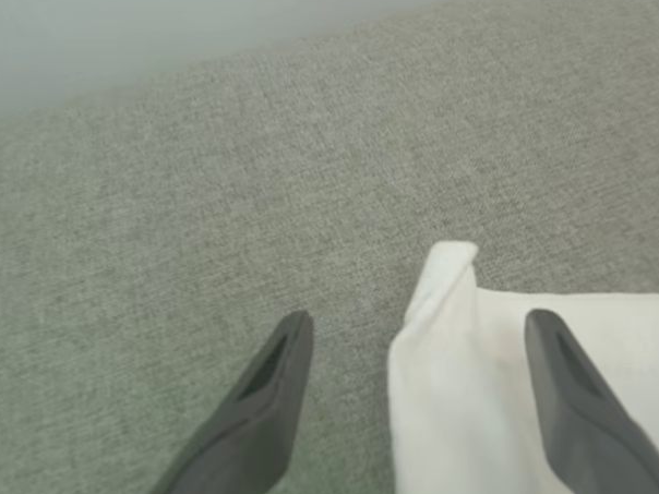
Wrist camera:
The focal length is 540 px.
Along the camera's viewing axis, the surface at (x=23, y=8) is 29cm out.
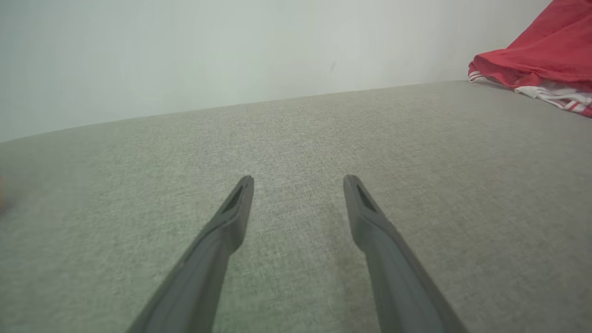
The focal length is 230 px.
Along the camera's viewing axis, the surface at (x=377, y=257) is 7cm out.
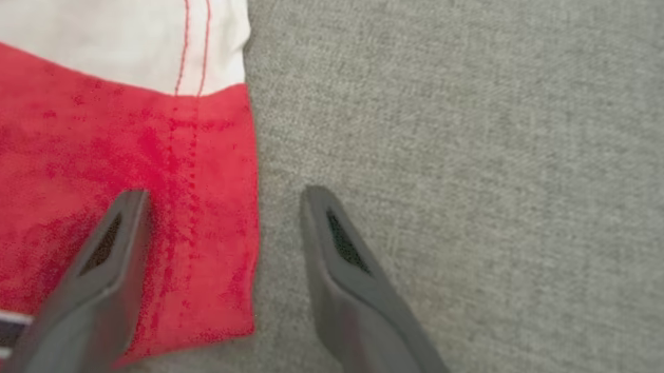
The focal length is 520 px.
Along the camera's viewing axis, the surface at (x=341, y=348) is 8cm out.
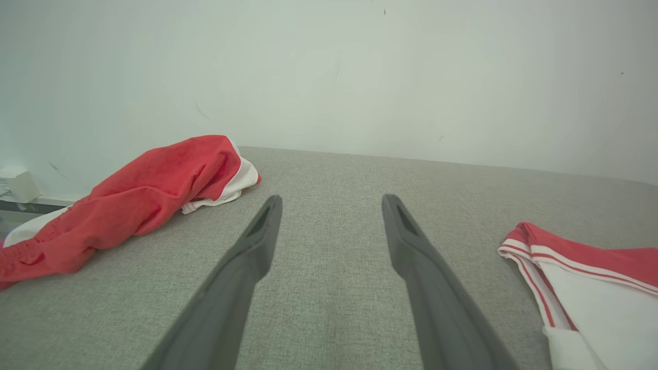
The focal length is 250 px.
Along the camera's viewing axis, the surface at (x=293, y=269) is 22cm out.
